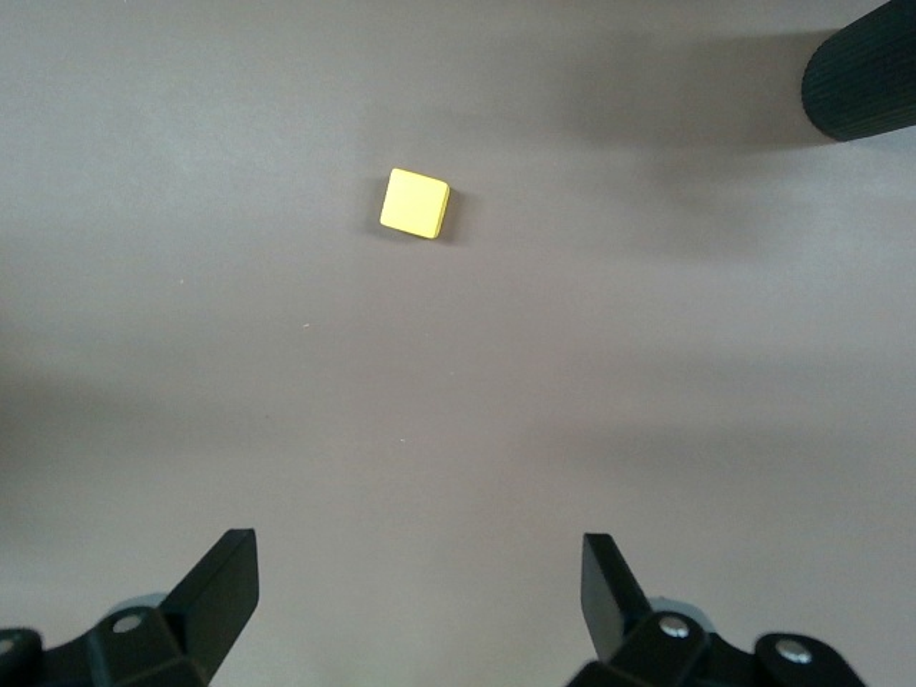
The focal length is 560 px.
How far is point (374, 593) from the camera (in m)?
0.609
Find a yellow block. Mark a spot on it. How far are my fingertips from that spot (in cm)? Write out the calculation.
Where the fingertips would meet: pixel (425, 547), depth ≈ 16.4 cm
Yellow block: pixel (415, 199), depth ≈ 48.0 cm
Forward = object depth − fingertip depth = 48.0 − 16.4 = 31.6 cm
Right of the fingertips ≈ -2.9 cm
Down from the fingertips ≈ -18.6 cm
Straight-line distance = √(forward² + right² + down²) = √(31.6² + (-2.9)² + (-18.6)²) = 36.8 cm
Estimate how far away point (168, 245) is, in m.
0.542
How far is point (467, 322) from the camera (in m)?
0.547
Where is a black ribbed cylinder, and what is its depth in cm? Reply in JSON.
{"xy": [860, 75], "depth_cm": 41.4}
